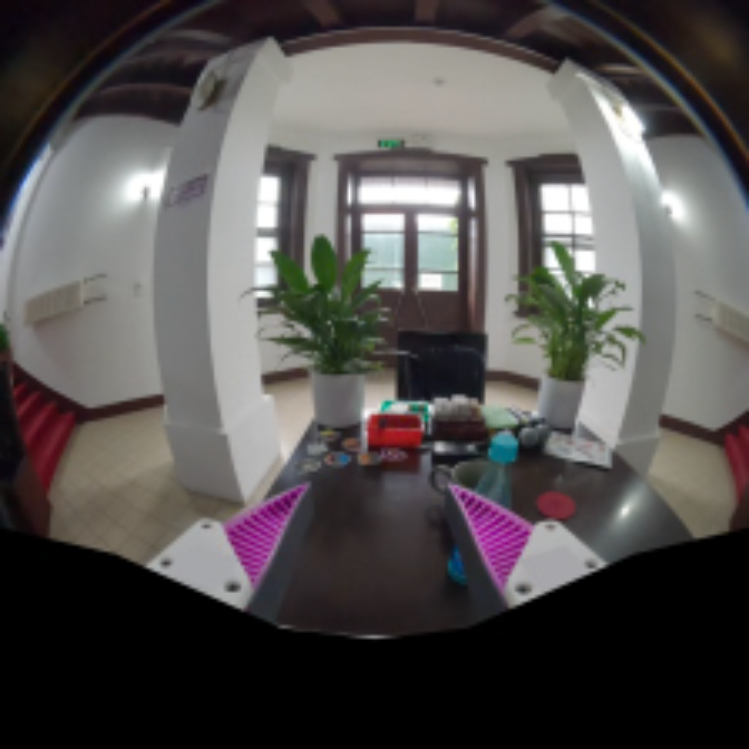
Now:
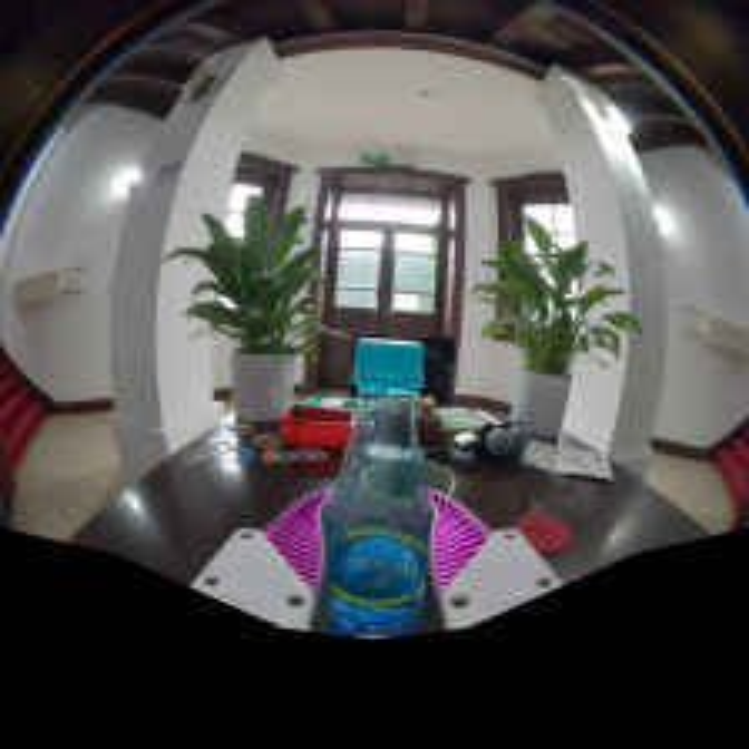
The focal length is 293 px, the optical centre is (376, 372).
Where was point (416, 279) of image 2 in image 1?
[439, 258]
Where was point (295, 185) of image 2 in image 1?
[314, 172]
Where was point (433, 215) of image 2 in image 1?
[452, 195]
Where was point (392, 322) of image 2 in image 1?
[419, 302]
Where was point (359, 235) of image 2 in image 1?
[381, 218]
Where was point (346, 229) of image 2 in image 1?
[368, 212]
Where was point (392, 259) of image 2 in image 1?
[415, 239]
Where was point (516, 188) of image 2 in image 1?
[533, 168]
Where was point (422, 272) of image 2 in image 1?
[445, 252]
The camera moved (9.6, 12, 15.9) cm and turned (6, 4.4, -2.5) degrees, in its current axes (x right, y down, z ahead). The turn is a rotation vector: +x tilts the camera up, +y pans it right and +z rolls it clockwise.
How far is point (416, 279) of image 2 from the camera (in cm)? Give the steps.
In image 1: (439, 258)
Lens distortion: too large to triangulate
Estimated depth ≈ 361.7 cm
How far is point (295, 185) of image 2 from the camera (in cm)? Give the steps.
In image 1: (314, 172)
Lens distortion: too large to triangulate
Estimated depth ≈ 305.4 cm
